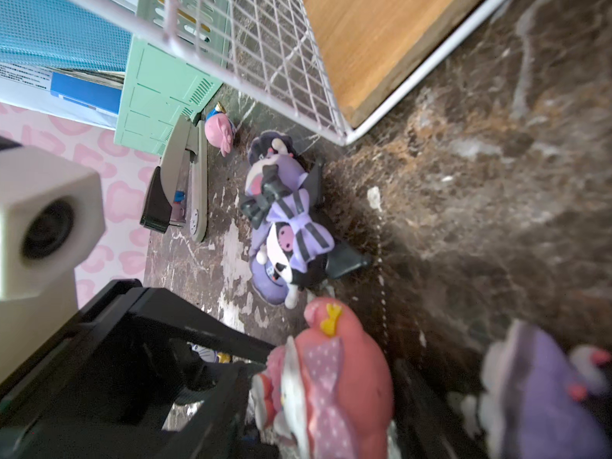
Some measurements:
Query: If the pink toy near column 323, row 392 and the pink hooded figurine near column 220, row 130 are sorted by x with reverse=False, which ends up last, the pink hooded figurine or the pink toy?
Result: the pink toy
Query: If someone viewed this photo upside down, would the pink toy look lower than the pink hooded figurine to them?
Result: no
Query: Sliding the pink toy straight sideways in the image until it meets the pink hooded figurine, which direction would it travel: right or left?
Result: left
